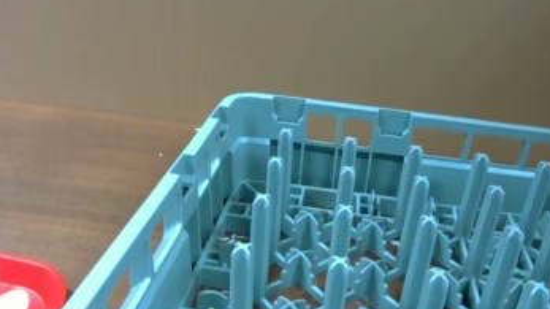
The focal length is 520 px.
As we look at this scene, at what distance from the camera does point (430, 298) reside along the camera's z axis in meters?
0.287

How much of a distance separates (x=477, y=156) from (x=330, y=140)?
132 millimetres

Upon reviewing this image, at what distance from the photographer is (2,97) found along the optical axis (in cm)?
68.5

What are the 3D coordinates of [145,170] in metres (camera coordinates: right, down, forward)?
(-0.131, 0.016, 0.539)

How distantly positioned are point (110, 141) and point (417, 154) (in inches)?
13.43

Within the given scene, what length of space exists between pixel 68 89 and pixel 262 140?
0.314 meters

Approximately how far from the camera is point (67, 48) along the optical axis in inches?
25.17

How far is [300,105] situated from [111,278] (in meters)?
0.258

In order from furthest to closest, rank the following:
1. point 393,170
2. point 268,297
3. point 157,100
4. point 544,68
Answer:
1. point 157,100
2. point 544,68
3. point 393,170
4. point 268,297

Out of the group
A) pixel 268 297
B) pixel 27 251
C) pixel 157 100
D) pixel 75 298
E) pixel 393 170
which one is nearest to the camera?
pixel 75 298

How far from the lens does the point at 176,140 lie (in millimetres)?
605

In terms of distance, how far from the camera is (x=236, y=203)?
459 mm

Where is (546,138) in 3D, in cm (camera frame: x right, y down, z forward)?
(23.9, -1.4, 43.1)

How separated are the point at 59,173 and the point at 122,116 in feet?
0.491

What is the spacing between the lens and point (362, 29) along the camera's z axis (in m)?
0.562

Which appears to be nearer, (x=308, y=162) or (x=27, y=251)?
(x=27, y=251)

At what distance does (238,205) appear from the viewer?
0.457 m

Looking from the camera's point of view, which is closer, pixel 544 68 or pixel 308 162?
pixel 308 162

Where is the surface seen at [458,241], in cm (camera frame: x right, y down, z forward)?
(15.5, 7.4, 42.1)

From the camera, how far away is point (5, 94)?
0.683 metres

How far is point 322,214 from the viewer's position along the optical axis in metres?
0.451

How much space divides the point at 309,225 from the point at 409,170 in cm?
10.6

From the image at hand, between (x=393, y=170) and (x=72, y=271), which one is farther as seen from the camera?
(x=393, y=170)
